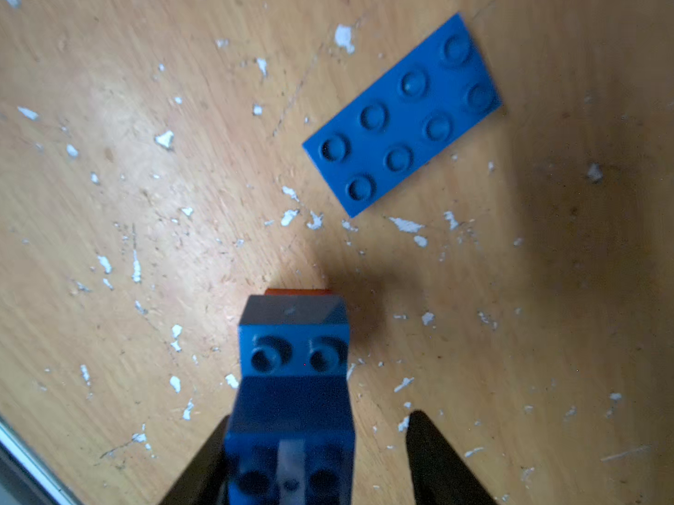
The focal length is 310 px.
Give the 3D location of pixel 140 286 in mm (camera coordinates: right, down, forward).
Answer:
(-91, 15, 137)

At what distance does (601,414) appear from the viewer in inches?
7.09

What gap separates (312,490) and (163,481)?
0.156 m

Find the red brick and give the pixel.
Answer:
[294,292]

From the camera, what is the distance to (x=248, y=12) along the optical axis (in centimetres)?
11.0

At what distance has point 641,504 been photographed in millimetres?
205

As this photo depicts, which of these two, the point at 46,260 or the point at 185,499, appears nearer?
the point at 185,499

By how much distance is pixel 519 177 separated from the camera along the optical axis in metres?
0.137

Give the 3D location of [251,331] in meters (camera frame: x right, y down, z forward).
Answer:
(-0.024, 0.021, 0.086)

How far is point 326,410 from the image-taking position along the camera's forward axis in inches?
3.17

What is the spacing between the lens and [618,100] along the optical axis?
130 mm

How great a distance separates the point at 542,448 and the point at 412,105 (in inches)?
7.57

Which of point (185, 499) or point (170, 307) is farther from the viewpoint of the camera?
point (170, 307)

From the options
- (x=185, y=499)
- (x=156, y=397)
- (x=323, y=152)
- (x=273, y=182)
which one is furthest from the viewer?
(x=156, y=397)

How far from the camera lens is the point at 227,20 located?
0.110m

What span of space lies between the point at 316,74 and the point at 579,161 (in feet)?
0.371

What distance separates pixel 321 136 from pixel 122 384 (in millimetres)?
152

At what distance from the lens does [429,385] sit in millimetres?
166
